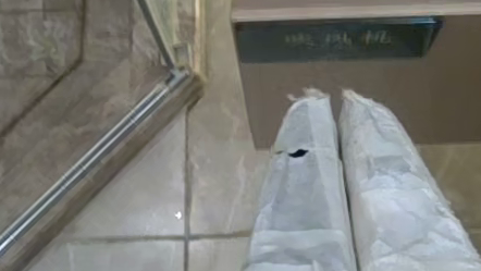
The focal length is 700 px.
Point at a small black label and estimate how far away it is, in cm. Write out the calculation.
Pixel: (346, 39)
Endpoints: (236, 43), (434, 37)
Size in the image = √((434 − 236)² + (43 − 37)²) = 198 px
Actual size ≈ 9.2 cm
Distance = focal length × actual size ÷ size in the image = 700 × 9.2 ÷ 198 = 32.5 cm
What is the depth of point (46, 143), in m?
0.723
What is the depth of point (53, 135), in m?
0.725
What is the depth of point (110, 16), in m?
0.780
